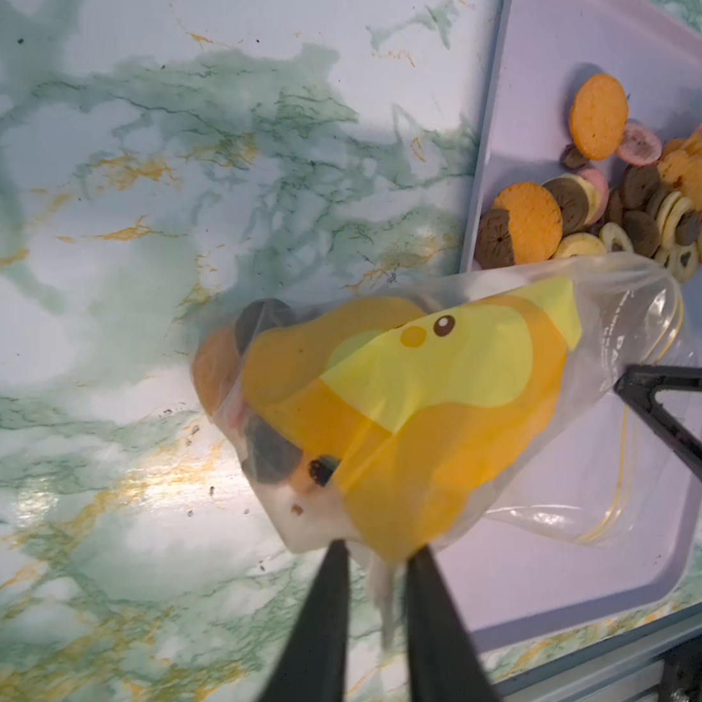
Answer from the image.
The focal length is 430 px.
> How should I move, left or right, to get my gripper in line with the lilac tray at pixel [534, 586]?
Right.
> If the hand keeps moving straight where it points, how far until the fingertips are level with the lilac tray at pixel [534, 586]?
13 centimetres.
